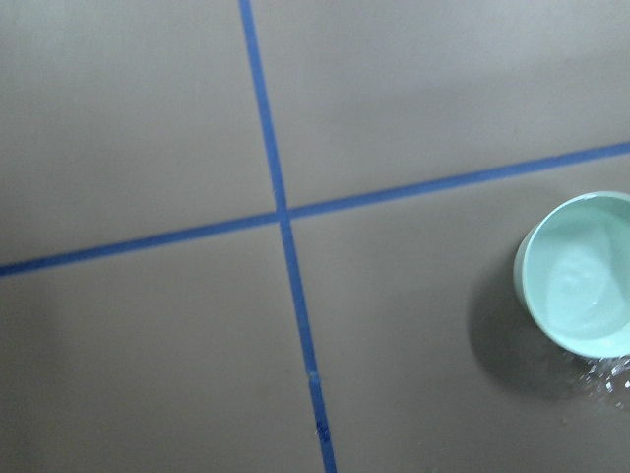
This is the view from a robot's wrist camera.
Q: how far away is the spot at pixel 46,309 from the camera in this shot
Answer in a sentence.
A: The spot at pixel 46,309 sits 15.0 inches from the camera.
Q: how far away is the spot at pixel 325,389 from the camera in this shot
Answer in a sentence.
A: The spot at pixel 325,389 sits 14.8 inches from the camera.
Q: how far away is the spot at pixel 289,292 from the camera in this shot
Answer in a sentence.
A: The spot at pixel 289,292 sits 14.9 inches from the camera.
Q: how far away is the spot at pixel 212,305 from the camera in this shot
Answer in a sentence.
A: The spot at pixel 212,305 sits 14.9 inches from the camera.
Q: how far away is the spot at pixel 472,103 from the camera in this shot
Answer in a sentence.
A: The spot at pixel 472,103 sits 15.1 inches from the camera.
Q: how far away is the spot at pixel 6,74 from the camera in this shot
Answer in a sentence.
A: The spot at pixel 6,74 sits 15.3 inches from the camera.
